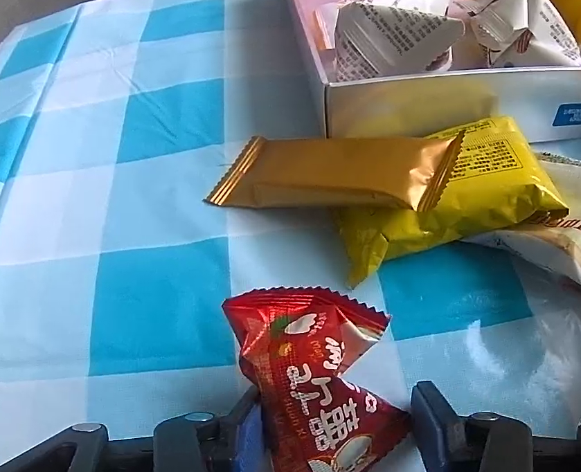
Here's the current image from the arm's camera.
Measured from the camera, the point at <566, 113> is 21.7 cm away.
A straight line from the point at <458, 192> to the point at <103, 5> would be 32.4 cm long.
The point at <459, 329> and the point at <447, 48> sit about 11.5 cm from each other.
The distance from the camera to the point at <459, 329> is 17.7 cm.
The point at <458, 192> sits 17.6 cm from the camera.
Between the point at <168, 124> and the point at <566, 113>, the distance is 19.8 cm.
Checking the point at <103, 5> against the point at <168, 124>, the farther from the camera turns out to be the point at <103, 5>.
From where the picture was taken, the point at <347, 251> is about 19.8 cm away.
